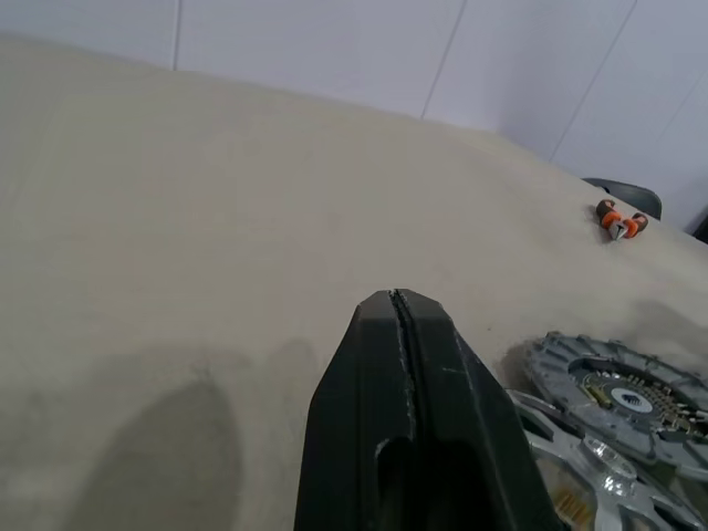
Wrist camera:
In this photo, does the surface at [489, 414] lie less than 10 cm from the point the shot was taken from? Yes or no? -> Yes.
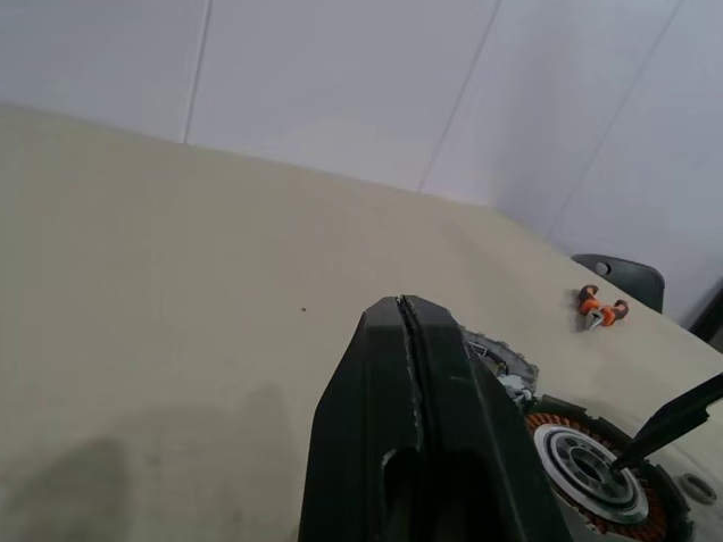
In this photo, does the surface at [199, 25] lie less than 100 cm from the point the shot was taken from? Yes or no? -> Yes.
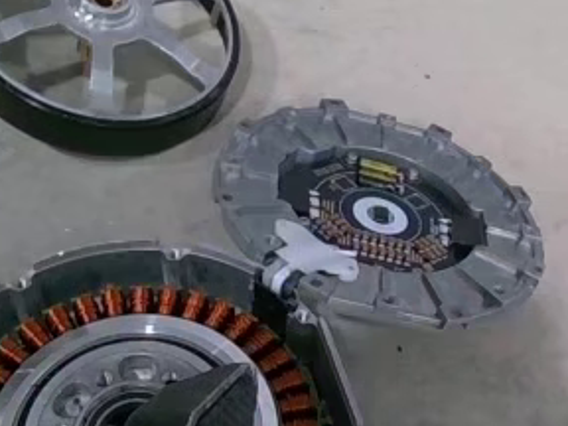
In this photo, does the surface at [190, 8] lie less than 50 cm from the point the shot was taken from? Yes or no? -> Yes.
